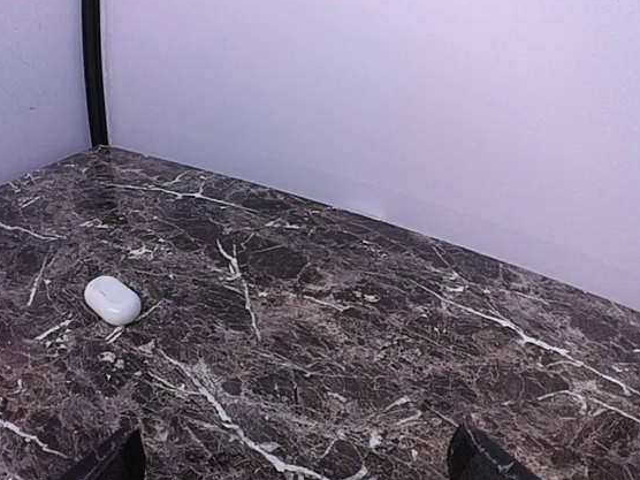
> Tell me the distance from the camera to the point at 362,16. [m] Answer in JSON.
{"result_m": 0.467}
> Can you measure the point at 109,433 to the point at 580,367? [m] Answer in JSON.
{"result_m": 0.429}
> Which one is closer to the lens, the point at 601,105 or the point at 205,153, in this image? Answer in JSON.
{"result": "point at 601,105"}
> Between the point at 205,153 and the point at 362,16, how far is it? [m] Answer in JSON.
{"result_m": 0.362}
